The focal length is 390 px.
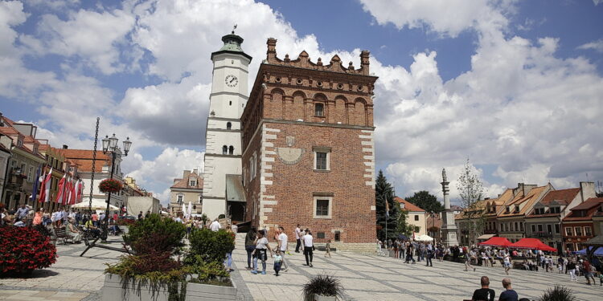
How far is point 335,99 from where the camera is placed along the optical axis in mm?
29562

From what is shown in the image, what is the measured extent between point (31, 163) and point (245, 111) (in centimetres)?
2255

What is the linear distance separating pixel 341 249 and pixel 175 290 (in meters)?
20.6

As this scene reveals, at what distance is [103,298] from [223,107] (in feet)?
120

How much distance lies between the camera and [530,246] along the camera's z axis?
30.3m

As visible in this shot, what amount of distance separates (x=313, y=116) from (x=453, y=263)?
1508cm

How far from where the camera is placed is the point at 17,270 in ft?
31.9

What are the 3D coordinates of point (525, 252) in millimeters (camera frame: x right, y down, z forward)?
(22546, 10281, 39031)

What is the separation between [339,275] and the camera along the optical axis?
585 inches

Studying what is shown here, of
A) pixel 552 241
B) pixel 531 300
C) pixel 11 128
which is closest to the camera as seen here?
pixel 531 300

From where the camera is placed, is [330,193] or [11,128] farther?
[11,128]

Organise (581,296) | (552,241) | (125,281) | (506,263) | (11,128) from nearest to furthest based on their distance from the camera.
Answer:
(125,281) → (581,296) → (506,263) → (11,128) → (552,241)

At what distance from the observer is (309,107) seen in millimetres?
28984

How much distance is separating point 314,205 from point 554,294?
65.7 ft

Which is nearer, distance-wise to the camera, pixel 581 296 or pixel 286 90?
pixel 581 296

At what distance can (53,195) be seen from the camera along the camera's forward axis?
4647 centimetres

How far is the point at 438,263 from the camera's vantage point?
27625mm

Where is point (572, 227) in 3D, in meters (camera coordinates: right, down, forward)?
(34.59, 9.84, 49.41)

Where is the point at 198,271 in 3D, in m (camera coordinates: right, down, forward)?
(-2.22, 2.60, 8.31)

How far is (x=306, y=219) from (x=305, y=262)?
28.6ft

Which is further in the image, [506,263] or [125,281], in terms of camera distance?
[506,263]

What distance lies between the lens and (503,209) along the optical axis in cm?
6381

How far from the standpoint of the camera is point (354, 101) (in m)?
29.8
